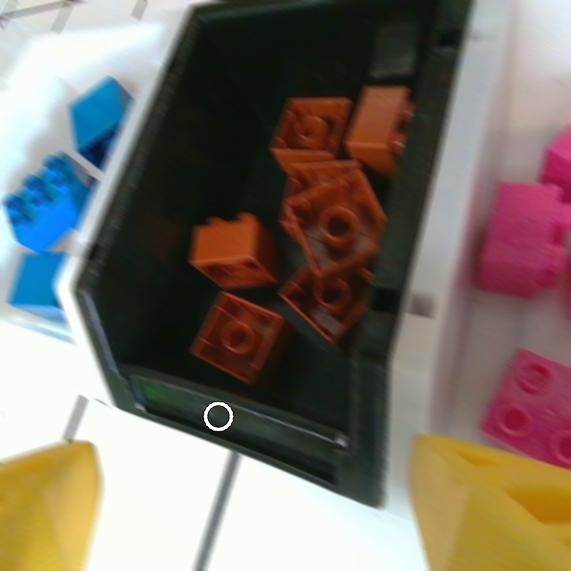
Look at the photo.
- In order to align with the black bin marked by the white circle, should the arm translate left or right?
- Left.
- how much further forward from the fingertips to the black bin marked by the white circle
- 68 millimetres.
